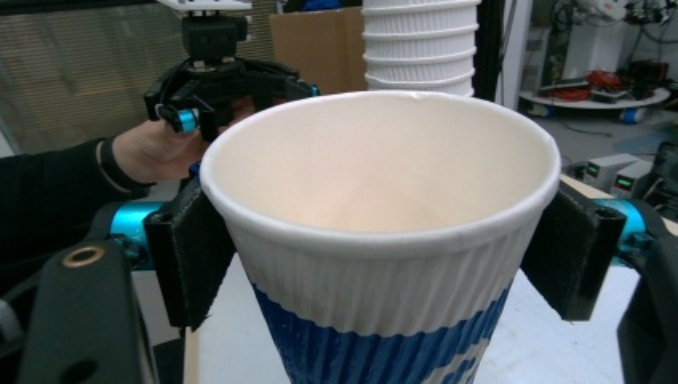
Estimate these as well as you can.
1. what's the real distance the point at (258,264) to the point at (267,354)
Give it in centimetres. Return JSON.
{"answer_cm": 27.9}
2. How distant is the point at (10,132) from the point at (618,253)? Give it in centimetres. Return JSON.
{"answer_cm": 295.2}
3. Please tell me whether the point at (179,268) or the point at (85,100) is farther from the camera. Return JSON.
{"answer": "point at (85,100)"}
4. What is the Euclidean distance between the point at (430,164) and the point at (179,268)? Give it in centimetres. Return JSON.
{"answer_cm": 7.1}
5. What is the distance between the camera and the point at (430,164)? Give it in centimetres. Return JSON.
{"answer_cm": 10.1}
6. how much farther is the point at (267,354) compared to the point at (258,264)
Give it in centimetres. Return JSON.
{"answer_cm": 24.2}
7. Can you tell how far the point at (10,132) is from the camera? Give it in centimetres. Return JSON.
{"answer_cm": 212.8}
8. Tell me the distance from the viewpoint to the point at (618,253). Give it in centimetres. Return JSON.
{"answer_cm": 7.1}
